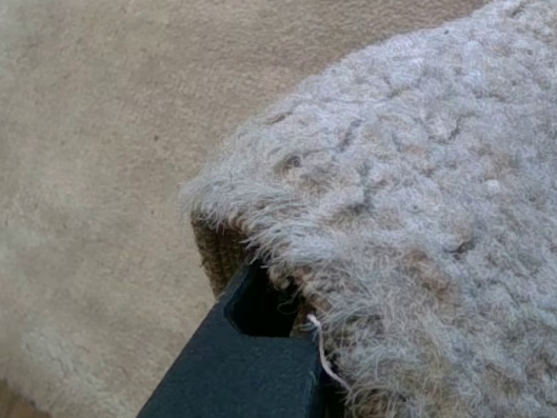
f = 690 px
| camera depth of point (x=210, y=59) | 0.557 meters |
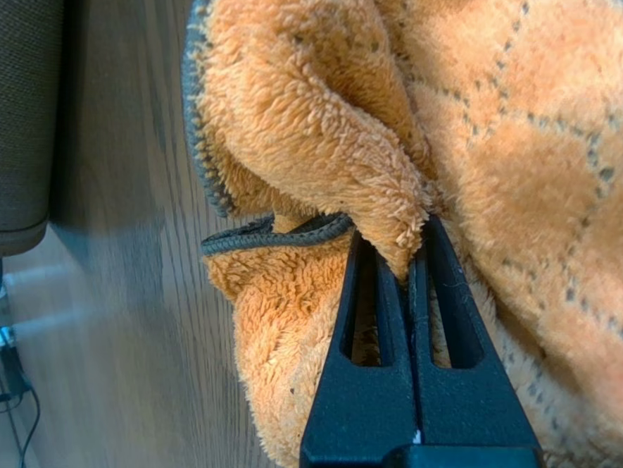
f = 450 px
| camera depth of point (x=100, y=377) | 0.398 meters |
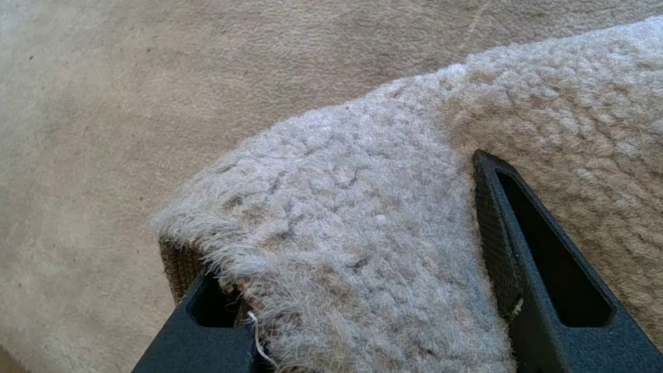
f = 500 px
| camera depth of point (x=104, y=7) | 0.730 meters |
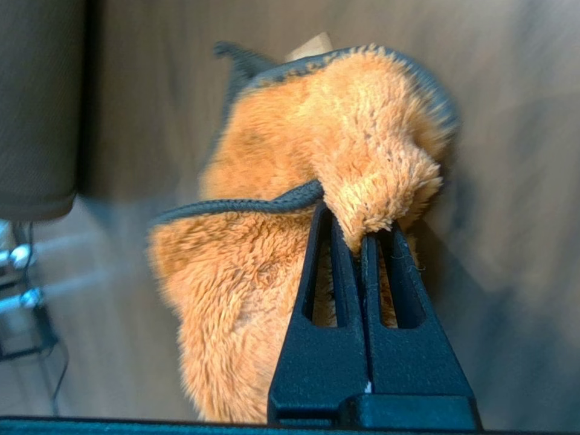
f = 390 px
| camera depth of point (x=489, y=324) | 0.128 meters |
